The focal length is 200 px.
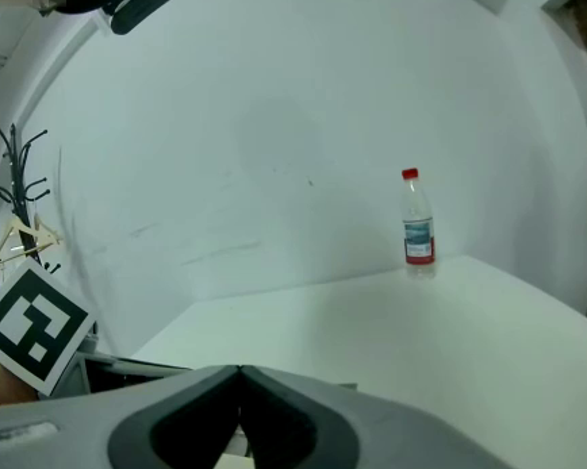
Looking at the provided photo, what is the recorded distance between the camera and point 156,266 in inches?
23.25

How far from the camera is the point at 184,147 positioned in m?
0.535

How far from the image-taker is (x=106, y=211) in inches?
23.16

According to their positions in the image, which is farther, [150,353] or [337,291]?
[337,291]

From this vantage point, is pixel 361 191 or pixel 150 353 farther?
pixel 361 191

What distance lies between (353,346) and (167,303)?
63.5 cm

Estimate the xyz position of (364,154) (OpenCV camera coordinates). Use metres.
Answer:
(0.178, -0.195, 0.503)

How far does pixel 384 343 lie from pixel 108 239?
0.937 m

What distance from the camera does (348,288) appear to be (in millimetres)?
479

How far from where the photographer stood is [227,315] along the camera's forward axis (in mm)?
456

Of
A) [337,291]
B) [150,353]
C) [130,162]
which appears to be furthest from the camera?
[130,162]

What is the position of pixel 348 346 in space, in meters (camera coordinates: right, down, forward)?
(0.088, 0.163, 0.283)

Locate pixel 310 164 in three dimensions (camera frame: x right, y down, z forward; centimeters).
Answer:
(4.6, -17.5, 51.6)

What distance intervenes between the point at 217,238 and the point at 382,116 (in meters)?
0.543

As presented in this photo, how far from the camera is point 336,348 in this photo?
285 millimetres

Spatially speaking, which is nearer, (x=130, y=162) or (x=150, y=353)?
(x=150, y=353)

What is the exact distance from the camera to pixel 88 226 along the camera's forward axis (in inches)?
23.92

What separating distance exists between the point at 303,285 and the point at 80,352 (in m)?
0.512

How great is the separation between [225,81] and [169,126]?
0.217m

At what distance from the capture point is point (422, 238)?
0.402m

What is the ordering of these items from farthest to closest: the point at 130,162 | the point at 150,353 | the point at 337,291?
the point at 130,162, the point at 337,291, the point at 150,353

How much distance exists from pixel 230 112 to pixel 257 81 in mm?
114

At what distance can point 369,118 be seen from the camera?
49.0 centimetres
